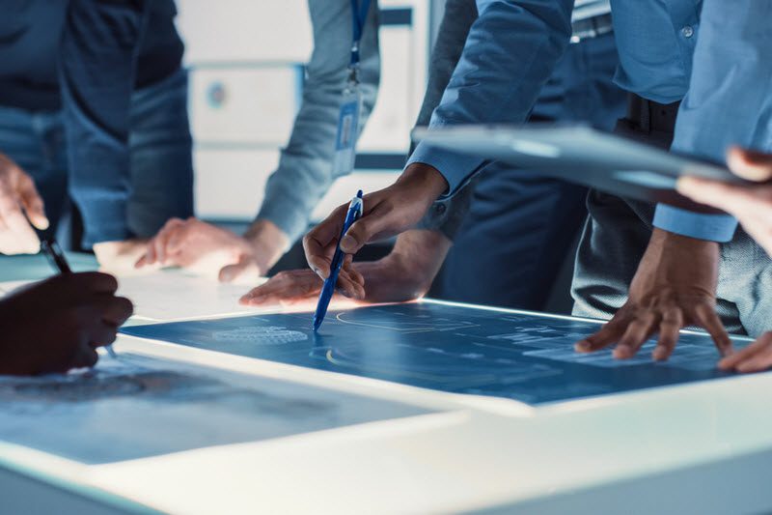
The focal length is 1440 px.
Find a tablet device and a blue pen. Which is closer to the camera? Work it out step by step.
Tablet device: at (581, 157), depth ≈ 98.6 cm
Blue pen: at (337, 262), depth ≈ 142.3 cm
Comparison: 98.6 < 142.3
Answer: tablet device
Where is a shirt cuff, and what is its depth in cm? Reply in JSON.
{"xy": [695, 223], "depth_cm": 128.5}
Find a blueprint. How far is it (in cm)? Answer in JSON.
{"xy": [446, 350], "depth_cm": 122.6}
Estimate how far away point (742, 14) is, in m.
1.264
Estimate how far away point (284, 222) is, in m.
2.134
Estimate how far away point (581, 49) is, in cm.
195.5
